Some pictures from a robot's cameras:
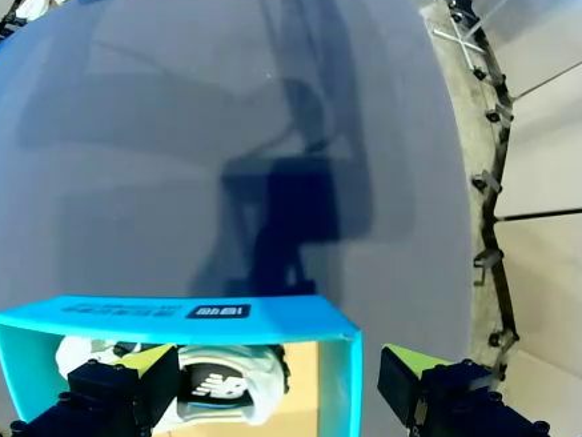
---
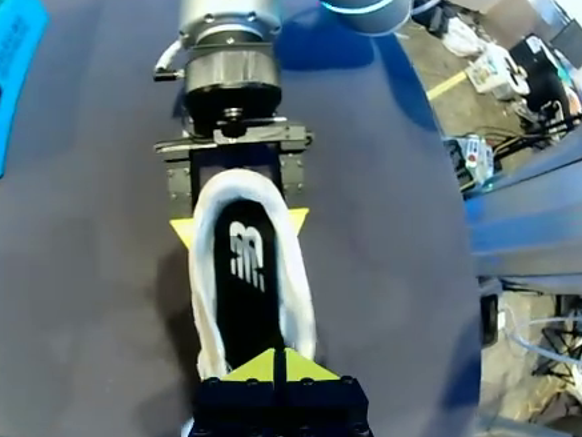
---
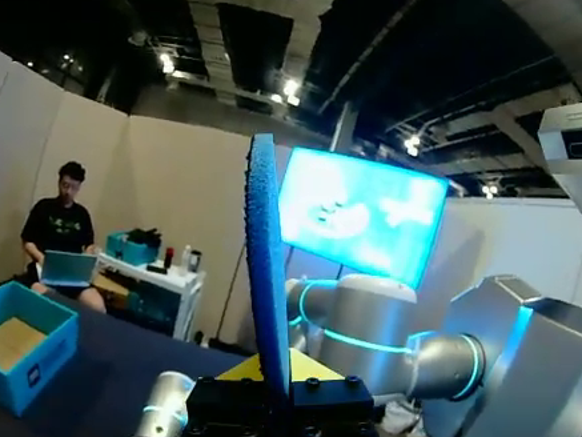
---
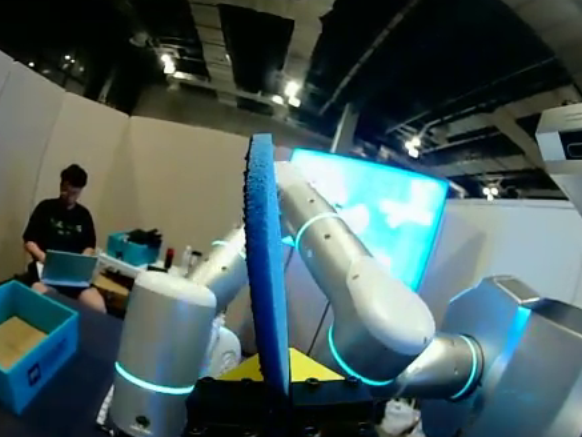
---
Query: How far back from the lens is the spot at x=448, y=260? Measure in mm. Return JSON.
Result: {"answer_mm": 2444}
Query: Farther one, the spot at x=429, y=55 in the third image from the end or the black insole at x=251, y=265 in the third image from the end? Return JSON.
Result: {"answer": "spot at x=429, y=55 in the third image from the end"}
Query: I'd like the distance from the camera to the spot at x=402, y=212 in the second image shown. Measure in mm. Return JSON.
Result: {"answer_mm": 328}
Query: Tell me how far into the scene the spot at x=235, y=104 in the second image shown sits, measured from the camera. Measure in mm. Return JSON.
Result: {"answer_mm": 180}
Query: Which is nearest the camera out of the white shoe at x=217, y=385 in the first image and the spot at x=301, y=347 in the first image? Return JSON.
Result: {"answer": "white shoe at x=217, y=385 in the first image"}
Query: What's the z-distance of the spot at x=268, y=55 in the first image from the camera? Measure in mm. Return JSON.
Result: {"answer_mm": 351}
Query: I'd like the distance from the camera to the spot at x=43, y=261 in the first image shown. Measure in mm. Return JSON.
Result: {"answer_mm": 294}
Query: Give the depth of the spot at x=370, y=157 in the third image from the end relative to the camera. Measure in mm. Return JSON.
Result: {"answer_mm": 334}
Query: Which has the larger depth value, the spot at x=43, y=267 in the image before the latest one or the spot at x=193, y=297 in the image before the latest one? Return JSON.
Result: {"answer": "spot at x=193, y=297 in the image before the latest one"}
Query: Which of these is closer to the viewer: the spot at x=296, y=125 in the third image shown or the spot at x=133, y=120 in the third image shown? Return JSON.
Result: {"answer": "spot at x=133, y=120 in the third image shown"}
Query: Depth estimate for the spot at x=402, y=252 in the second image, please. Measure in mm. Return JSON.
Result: {"answer_mm": 317}
